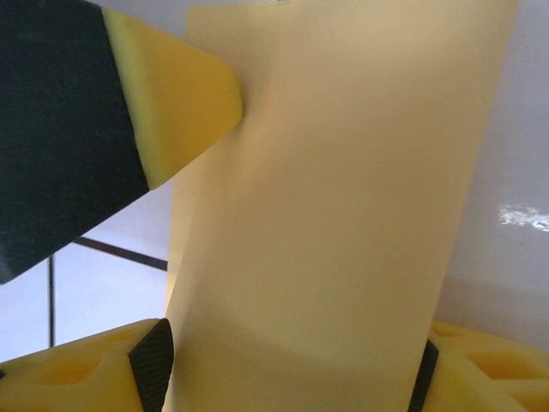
If I'm looking through this camera, how far away is pixel (45, 318), in centimetres? Tell me briefly. Answer: Roughly 15.6 centimetres.
Please compare pixel (390, 112) and pixel (174, 190) and say which is nearer to the camera. Tell me briefly. Answer: I'd say pixel (390, 112).
Of the two, pixel (186, 345) and pixel (83, 372), which one is farther back? Tell me briefly. Answer: Pixel (186, 345) is the more distant one.
How far does the camera sit from pixel (101, 351), in centimetres? Tell me briefly. Answer: Pixel (101, 351) sits about 7.2 centimetres away.
